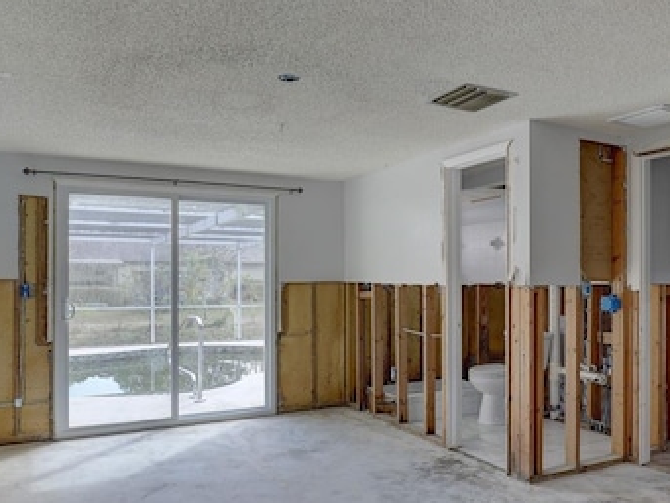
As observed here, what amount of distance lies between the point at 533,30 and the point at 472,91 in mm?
829

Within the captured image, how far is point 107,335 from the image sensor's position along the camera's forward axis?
5312 millimetres

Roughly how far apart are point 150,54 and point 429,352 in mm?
3456

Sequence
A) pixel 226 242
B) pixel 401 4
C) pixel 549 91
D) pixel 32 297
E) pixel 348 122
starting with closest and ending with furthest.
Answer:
pixel 401 4
pixel 549 91
pixel 348 122
pixel 32 297
pixel 226 242

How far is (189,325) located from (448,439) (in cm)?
260

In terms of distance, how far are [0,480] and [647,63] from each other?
4632 millimetres

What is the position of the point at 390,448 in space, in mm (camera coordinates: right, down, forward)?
(445, 1588, 4683)

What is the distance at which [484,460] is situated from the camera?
4.32 m

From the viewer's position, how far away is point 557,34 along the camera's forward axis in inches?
100

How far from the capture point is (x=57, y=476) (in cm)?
407

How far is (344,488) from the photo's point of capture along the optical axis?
3.76m

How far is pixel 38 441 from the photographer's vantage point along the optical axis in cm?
498

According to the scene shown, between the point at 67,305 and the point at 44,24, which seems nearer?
the point at 44,24

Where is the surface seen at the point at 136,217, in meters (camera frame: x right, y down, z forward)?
(-1.81, -0.31, 5.50)

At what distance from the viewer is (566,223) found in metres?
4.08

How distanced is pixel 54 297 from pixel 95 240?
596 millimetres

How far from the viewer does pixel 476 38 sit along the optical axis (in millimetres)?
2592

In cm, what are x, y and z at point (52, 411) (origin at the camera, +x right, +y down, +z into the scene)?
(-239, 136, 504)

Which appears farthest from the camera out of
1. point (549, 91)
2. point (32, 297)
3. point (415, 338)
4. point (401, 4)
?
point (415, 338)

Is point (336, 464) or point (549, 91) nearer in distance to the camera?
point (549, 91)

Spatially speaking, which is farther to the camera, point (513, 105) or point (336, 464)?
point (336, 464)

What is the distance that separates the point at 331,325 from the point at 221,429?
1.61 meters

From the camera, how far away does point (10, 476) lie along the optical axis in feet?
13.4
